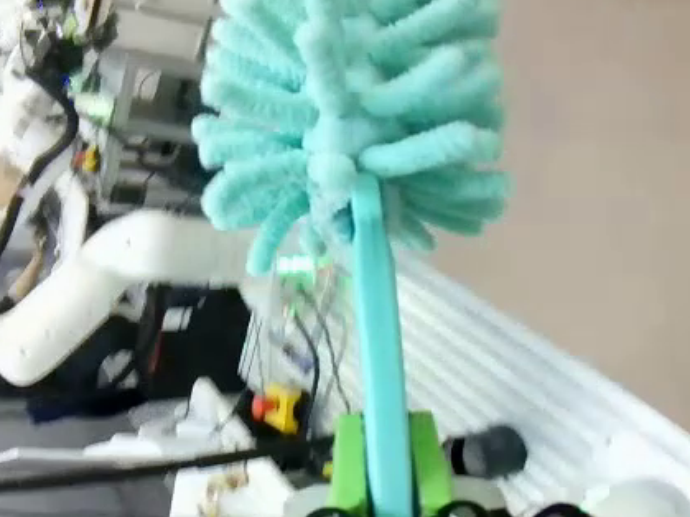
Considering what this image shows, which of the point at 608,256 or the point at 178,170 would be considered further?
the point at 178,170

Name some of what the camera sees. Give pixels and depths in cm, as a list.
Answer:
- teal duster (351, 65): 15.2 cm

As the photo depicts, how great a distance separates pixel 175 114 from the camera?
9.418 feet

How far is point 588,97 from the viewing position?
553 millimetres

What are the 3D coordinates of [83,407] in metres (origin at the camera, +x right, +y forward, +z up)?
(-1.382, 2.841, -0.768)

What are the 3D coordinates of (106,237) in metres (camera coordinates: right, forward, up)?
(-0.386, 0.907, 0.036)

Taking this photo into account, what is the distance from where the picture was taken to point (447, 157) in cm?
15.0

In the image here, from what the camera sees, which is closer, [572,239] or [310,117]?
[310,117]

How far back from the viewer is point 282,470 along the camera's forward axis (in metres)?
1.088

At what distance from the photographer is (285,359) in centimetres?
118.1

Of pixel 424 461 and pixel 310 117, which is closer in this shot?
pixel 424 461

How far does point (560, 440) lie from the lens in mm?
714

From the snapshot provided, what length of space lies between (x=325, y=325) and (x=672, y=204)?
71.6 cm

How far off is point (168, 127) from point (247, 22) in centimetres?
236.4

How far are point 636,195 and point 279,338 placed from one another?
0.833 metres

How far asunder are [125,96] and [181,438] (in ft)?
5.292

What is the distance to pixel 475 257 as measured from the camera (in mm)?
667

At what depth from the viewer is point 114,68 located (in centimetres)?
224.4
